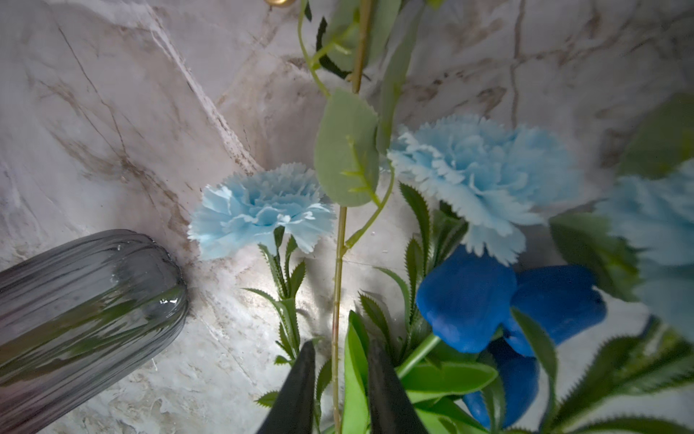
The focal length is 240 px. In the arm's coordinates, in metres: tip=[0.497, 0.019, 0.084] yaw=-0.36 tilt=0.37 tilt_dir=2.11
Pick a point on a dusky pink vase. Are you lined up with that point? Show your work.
Dusky pink vase: pixel (86, 293)
Spot straight below the gripper: (373, 276)
Error right in the image ≈ -0.167 m
Error up in the image ≈ -0.007 m
Image right, in the arm's axes = (cos(yaw), sin(yaw)) = (cos(-0.36), sin(-0.36)) = (0.936, -0.352)
Image up, in the arm's axes = (-sin(yaw), cos(yaw)) = (0.352, 0.936)
Move = error right * image right + error up * image up = -0.167 * (0.936, -0.352) + (-0.007) * (0.352, 0.936) = (-0.159, 0.052) m
Target = tip + move = (0.497, 0.019) + (-0.159, 0.052) = (0.338, 0.071) m
Distance to move = sqrt((-0.159)^2 + 0.052^2) = 0.167 m
Lined up (within 0.02 m)? 0.167 >= 0.02, so no
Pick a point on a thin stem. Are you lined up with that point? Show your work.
Thin stem: pixel (338, 262)
Spot straight below the gripper: (373, 276)
Error right in the image ≈ -0.021 m
Error up in the image ≈ 0.008 m
Image right, in the arm's axes = (cos(yaw), sin(yaw)) = (cos(-0.36), sin(-0.36)) = (0.936, -0.352)
Image up, in the arm's axes = (-sin(yaw), cos(yaw)) = (0.352, 0.936)
Move = error right * image right + error up * image up = -0.021 * (0.936, -0.352) + 0.008 * (0.352, 0.936) = (-0.017, 0.015) m
Target = tip + move = (0.497, 0.019) + (-0.017, 0.015) = (0.480, 0.034) m
Distance to move = sqrt((-0.017)^2 + 0.015^2) = 0.023 m
Lined up (within 0.02 m)? 0.023 >= 0.02, so no
